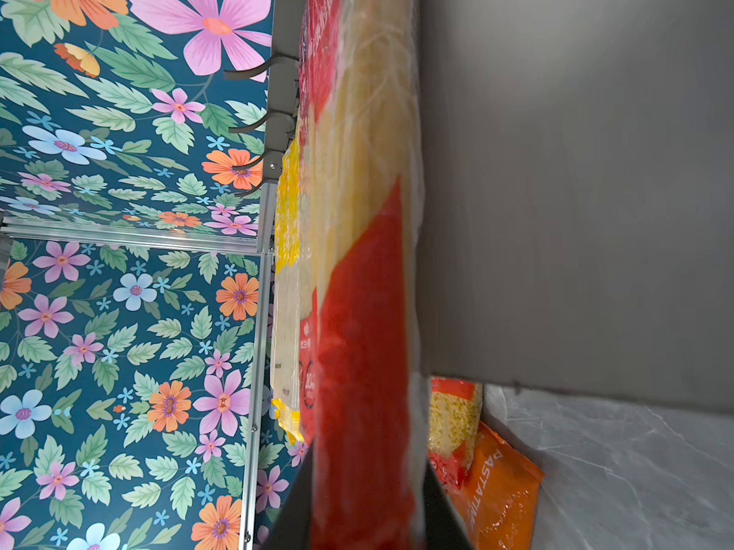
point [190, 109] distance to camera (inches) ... 15.3
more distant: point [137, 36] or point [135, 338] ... point [135, 338]
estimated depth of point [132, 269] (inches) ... 29.6
